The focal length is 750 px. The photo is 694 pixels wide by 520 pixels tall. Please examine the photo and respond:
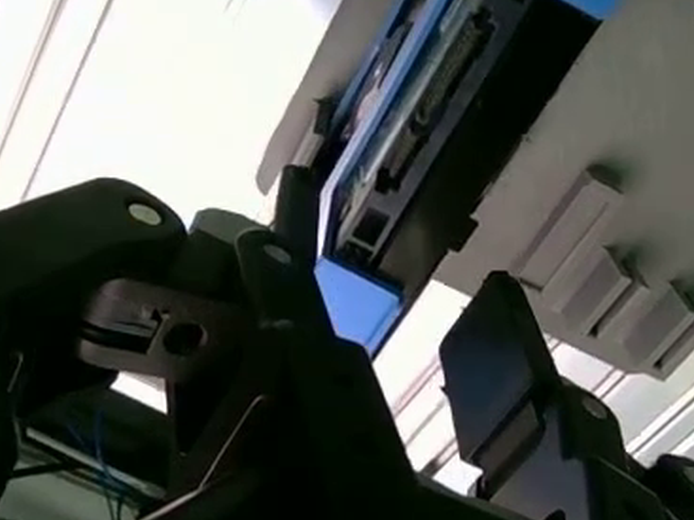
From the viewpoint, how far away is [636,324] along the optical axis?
33.8 centimetres

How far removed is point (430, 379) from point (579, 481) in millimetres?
277

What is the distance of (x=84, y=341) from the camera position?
10.0cm

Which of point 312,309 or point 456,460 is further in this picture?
point 456,460

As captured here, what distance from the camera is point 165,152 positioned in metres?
0.32

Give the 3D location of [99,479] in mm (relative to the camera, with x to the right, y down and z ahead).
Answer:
(-429, 380, 1264)

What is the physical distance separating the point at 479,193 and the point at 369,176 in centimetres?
2.4

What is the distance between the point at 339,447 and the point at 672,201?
277 millimetres

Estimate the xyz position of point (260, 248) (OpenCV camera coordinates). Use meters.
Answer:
(-0.013, -0.002, 0.116)

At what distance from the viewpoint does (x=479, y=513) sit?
0.09 meters

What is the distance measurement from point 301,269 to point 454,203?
0.175 ft

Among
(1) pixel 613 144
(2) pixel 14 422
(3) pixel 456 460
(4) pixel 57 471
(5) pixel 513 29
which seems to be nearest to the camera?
(2) pixel 14 422

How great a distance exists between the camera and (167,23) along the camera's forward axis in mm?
293

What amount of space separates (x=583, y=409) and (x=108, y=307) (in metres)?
0.07

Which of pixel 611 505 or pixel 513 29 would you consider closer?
pixel 611 505

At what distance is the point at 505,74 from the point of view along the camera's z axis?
0.15 m

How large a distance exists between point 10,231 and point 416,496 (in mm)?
59

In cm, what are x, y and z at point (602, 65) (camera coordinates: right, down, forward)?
(9.7, -7.3, 28.9)

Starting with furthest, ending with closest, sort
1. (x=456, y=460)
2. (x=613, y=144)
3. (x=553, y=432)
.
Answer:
(x=456, y=460), (x=613, y=144), (x=553, y=432)

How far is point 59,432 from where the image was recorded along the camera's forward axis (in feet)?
4.13

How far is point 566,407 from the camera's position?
0.12 metres

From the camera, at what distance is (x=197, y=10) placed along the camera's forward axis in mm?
291

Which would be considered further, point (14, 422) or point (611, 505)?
point (611, 505)
